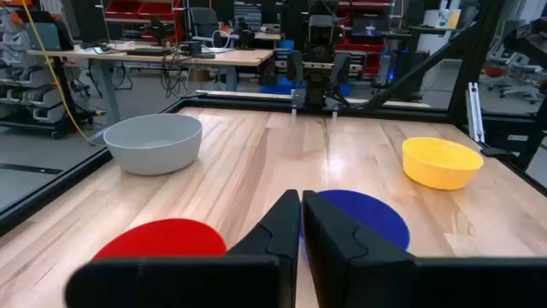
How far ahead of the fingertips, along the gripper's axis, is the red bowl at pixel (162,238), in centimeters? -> 14.2
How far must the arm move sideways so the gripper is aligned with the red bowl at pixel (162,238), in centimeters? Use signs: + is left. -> +12.7
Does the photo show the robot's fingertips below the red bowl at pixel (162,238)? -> no
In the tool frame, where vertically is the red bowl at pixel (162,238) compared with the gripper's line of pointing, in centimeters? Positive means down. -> +12.1
